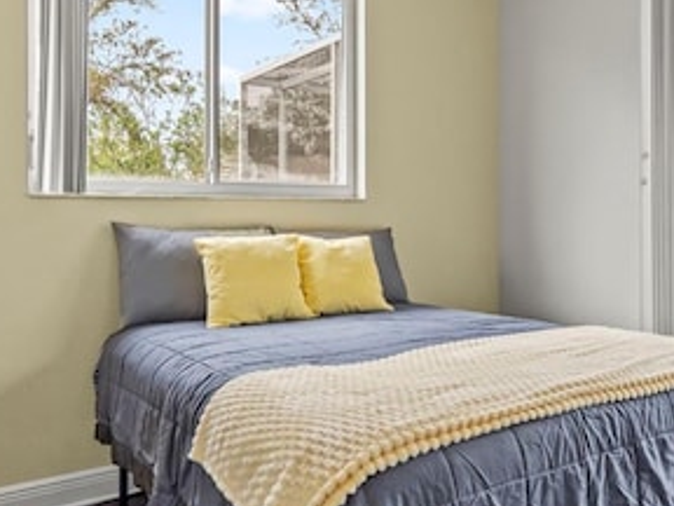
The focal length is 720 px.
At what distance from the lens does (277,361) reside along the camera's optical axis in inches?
83.9

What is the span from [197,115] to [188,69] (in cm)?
22

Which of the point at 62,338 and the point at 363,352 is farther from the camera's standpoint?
the point at 62,338

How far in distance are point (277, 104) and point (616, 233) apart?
1845 mm

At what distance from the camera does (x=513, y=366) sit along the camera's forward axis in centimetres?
190

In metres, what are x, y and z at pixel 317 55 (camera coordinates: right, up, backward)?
(-0.09, 1.03, -3.75)

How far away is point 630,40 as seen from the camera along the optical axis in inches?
132

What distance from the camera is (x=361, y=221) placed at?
3816 millimetres

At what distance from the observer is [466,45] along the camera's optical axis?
4.14m

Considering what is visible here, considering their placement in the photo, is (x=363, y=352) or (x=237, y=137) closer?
(x=363, y=352)

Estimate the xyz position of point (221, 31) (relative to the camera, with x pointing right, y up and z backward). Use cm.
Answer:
(-52, 105, -346)

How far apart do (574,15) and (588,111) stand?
0.54m

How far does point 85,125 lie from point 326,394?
1917 mm

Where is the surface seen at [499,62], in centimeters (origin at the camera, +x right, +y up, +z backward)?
(101, 117, -424)

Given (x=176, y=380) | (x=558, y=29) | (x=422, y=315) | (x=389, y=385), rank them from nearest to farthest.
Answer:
(x=389, y=385), (x=176, y=380), (x=422, y=315), (x=558, y=29)

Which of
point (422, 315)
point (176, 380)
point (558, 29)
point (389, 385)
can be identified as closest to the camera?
point (389, 385)

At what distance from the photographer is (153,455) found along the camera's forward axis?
221 cm

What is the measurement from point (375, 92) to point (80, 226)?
5.26 feet

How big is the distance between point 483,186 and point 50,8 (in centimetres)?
240

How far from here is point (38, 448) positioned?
3089mm

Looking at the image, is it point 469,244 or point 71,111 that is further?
point 469,244

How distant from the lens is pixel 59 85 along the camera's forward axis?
3.06m

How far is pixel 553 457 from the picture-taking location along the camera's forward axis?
1.56 meters
